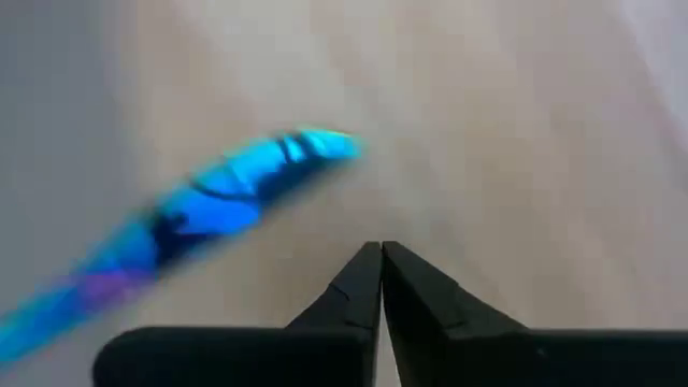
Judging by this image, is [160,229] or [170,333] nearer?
[170,333]

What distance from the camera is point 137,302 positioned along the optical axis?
0.11 metres

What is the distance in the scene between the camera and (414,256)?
92 mm

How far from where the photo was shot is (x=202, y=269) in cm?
11.2

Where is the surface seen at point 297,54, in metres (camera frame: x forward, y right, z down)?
(0.114, -0.016, -0.046)

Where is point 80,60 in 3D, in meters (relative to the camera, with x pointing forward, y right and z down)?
(0.108, -0.084, -0.042)

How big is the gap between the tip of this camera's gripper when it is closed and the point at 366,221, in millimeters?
12

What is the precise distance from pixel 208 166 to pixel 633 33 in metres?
0.16

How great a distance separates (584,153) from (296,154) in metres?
0.10

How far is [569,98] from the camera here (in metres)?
0.12

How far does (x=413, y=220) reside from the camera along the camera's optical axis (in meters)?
0.12

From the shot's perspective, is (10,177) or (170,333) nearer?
(170,333)

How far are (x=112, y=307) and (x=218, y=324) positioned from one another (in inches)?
1.33

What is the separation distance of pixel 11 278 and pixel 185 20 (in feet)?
0.32

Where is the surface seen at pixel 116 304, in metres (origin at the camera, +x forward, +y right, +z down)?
(0.110, -0.073, 0.035)

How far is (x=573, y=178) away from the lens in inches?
4.78

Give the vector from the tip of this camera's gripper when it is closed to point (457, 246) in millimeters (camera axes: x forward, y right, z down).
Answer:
(9, 28, -1)

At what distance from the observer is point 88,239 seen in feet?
0.36

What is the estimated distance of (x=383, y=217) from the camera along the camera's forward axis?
11.6 centimetres

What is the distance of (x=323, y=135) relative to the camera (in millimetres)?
115

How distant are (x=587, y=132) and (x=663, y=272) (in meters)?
0.06

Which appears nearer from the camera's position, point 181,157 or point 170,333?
point 170,333

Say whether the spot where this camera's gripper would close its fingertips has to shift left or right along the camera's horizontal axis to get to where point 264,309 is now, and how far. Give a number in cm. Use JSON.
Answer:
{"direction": "left", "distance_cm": 3.7}

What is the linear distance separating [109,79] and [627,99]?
17.6cm

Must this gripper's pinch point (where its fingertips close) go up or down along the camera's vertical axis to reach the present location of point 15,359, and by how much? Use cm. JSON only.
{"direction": "down", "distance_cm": 3.2}
